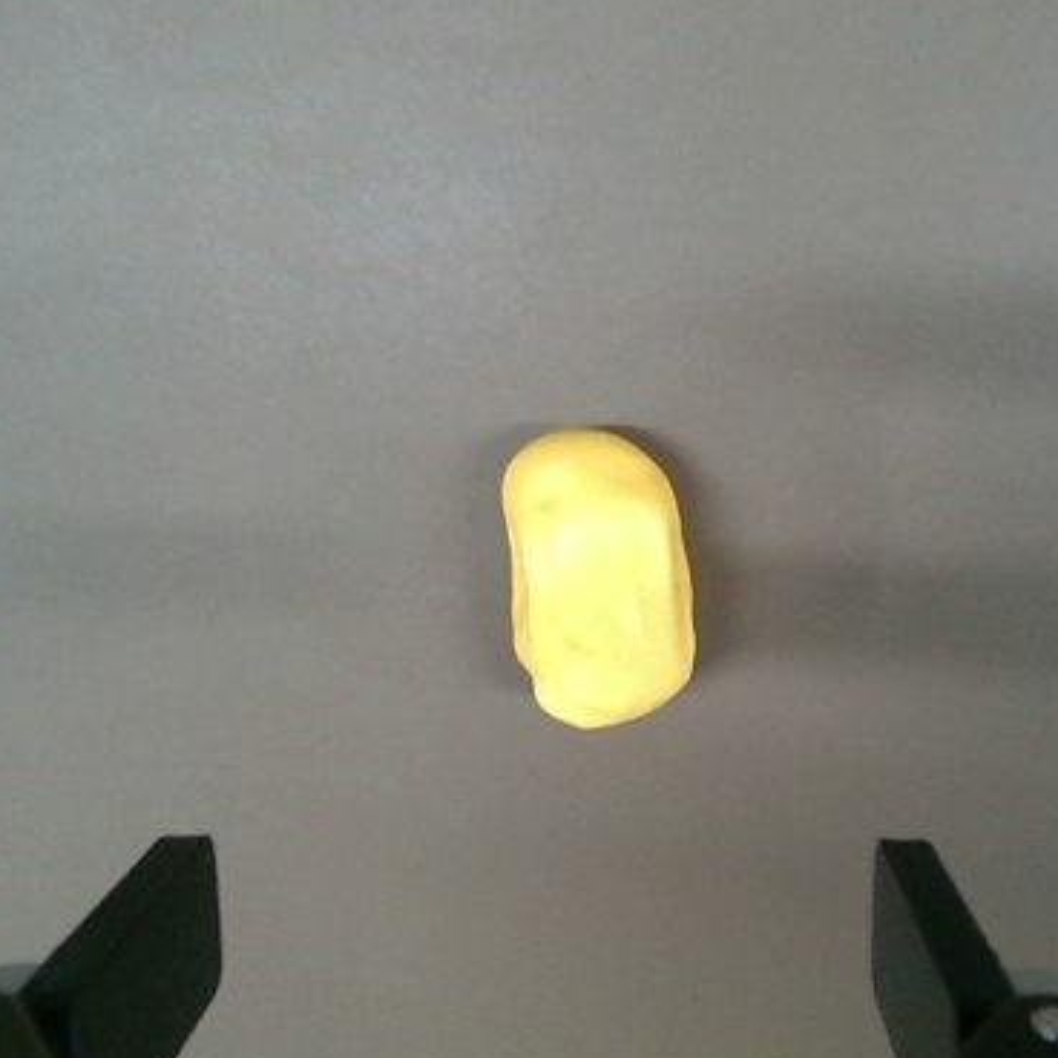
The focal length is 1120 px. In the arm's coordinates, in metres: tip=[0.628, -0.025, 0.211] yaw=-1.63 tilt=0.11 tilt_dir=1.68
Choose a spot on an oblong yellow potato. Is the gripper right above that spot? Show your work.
Oblong yellow potato: at (605, 642)
Where the gripper would land: (642, 653)
Offset right in the picture ~ -0.010 m
Offset up in the picture ~ 0.004 m
Picture right, in the arm's axes = (cos(yaw), sin(yaw)) = (cos(-1.63), sin(-1.63)) = (-0.059, -0.998)
Picture up, in the arm's axes = (-sin(yaw), cos(yaw)) = (0.998, -0.059)
Move = offset right * picture right + offset up * picture up = -0.010 * (-0.059, -0.998) + 0.004 * (0.998, -0.059) = (0.005, 0.010) m
Target = tip + move = (0.628, -0.025) + (0.005, 0.010) = (0.633, -0.015) m
Distance to move = sqrt(0.005**2 + 0.010**2) = 0.011 m
Lined up (within 0.02 m)? 0.011 < 0.02, so yes
